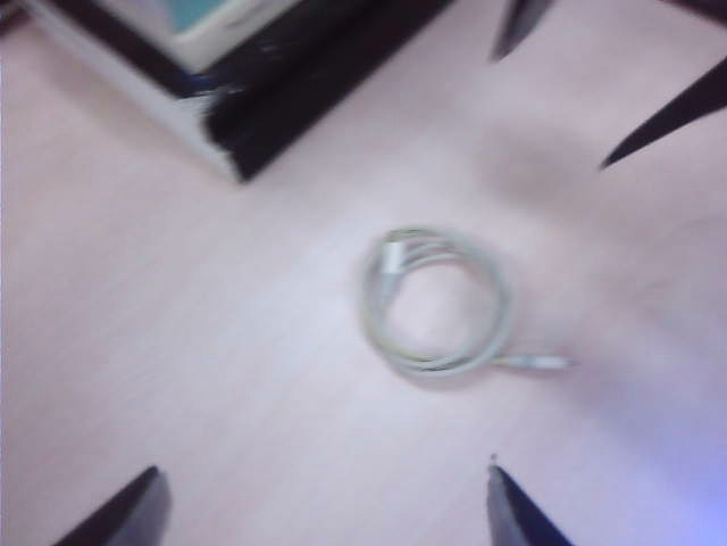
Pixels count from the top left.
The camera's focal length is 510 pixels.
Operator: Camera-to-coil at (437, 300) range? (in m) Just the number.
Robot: 0.267
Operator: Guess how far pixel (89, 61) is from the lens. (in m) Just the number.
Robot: 0.344
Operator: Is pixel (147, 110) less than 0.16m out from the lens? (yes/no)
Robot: No
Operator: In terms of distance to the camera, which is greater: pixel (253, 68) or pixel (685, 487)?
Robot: pixel (253, 68)
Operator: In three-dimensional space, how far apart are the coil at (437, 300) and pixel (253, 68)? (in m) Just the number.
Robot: 0.159
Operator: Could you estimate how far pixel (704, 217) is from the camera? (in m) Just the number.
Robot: 0.279
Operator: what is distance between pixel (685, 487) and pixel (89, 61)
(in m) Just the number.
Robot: 0.417
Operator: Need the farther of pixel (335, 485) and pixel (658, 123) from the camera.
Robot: pixel (335, 485)
